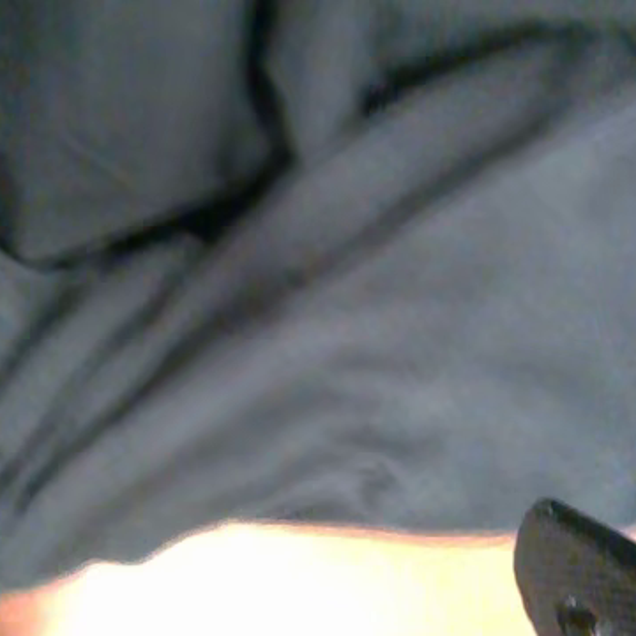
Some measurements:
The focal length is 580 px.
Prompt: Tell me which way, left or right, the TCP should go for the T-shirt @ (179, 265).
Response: left

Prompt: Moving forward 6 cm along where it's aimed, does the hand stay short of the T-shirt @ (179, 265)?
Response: yes

